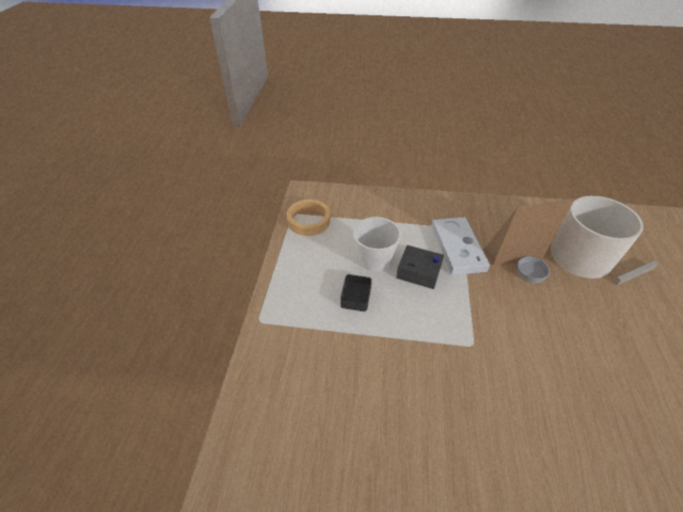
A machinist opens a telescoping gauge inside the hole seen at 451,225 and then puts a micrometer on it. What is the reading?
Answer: About 3.5 cm
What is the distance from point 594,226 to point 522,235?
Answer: About 20.0 cm
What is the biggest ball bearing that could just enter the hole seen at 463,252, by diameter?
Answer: About 2.5 cm
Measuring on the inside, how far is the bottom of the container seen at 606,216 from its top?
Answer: About 10.5 cm
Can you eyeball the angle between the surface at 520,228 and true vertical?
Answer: About 0 degrees
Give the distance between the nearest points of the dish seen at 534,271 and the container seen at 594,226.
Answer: About 3.8 cm
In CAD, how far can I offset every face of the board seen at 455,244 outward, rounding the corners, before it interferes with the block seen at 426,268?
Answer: About 1.3 cm
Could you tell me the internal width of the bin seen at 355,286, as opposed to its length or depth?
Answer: About 4.7 cm
